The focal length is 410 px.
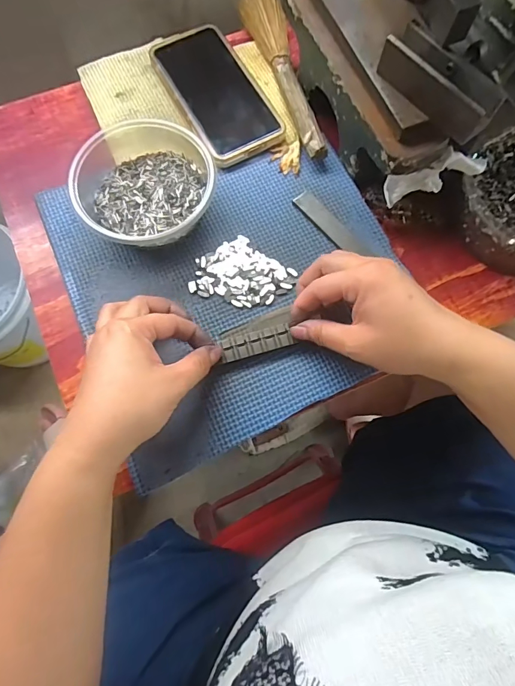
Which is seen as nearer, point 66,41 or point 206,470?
point 66,41

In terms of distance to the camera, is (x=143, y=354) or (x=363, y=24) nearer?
(x=143, y=354)

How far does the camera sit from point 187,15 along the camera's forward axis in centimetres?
56.4

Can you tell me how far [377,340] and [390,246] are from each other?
137mm

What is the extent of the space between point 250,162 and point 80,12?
1.283ft

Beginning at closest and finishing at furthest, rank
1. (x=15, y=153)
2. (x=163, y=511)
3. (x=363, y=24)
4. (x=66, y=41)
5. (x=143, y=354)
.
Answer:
(x=143, y=354) < (x=363, y=24) < (x=15, y=153) < (x=66, y=41) < (x=163, y=511)

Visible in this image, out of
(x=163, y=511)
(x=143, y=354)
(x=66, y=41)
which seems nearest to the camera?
(x=143, y=354)

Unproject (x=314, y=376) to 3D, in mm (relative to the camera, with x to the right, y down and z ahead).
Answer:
(46, 27, 331)

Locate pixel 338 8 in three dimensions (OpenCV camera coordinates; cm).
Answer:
(6.7, -27.9, 34.2)

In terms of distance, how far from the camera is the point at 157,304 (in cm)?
32.1

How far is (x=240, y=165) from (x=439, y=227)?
0.641 feet

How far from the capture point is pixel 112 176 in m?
0.36

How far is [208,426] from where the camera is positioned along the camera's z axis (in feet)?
1.05

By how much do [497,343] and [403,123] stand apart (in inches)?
6.95

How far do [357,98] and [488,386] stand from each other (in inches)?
9.63

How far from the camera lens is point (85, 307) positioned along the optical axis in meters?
0.35

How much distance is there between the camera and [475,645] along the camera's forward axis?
0.593 feet

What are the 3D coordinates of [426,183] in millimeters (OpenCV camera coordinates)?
(143, -135, 349)

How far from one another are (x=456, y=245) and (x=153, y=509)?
0.92 metres

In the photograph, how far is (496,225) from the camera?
34.3cm

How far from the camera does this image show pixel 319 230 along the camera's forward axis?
0.37 m

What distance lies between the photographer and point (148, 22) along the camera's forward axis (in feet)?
1.85

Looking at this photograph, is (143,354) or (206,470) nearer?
(143,354)
